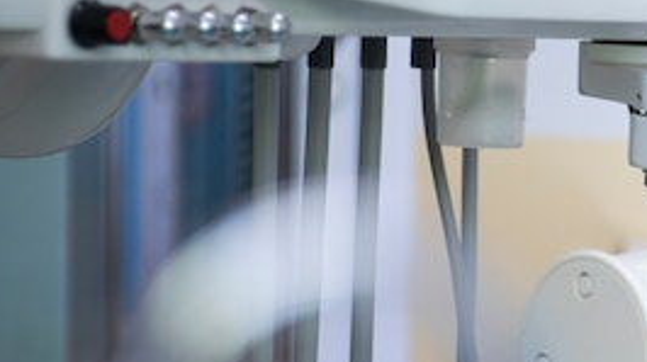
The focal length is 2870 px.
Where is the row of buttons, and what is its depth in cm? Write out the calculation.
Location: (173, 25)
Opposite edges: (71, 23), (290, 27)
Size in pixels = √((290 - 71)² + (27 - 23)²) = 219 px
Real size ≈ 8.1 cm
Depth = focal length × real size / size in pixels = 2870 × 8.1 / 219 = 106.2 cm
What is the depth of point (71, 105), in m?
1.155
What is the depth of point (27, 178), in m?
1.578
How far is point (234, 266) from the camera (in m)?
0.939
